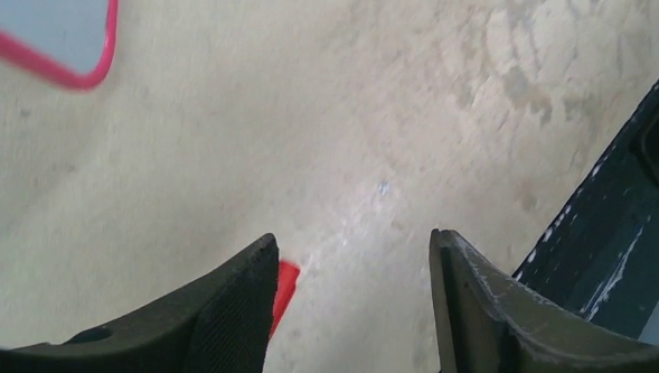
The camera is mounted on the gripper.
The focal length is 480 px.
Less than 30 in from the camera: is that where the spot at pixel x=557, y=86 is?
Yes
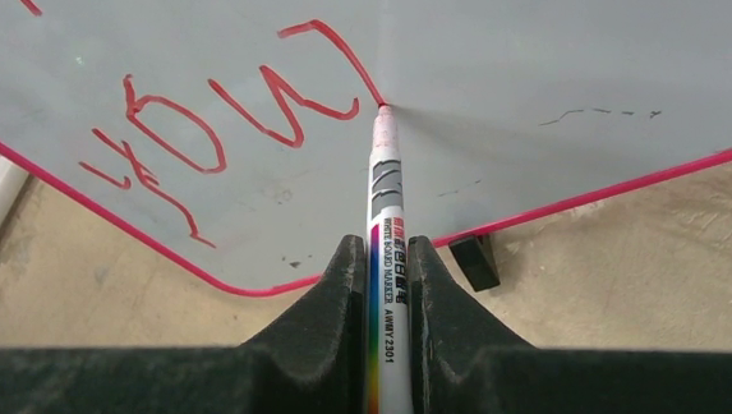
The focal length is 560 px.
Less than 3.4 in from the camera: is that where the spot at pixel x=374, y=189 is?
No
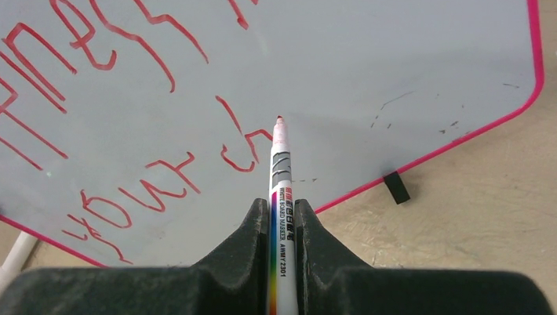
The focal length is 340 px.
Less than 5 in from the camera: is that where the spot at pixel x=347, y=7 is?
No
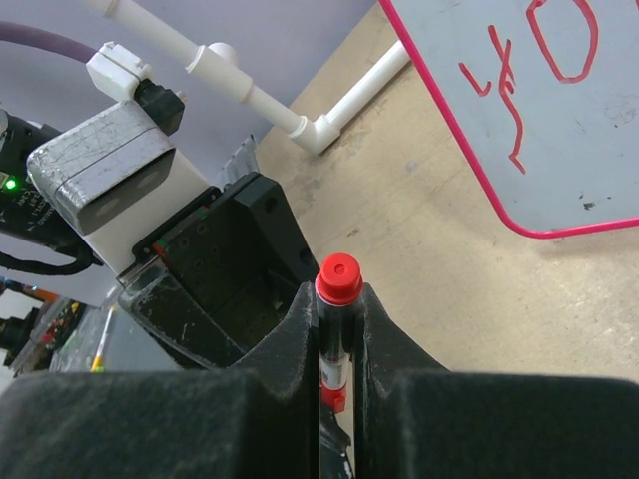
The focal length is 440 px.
Less than 20 in from the camera: is that where the spot at pixel x=203, y=139 is?
No
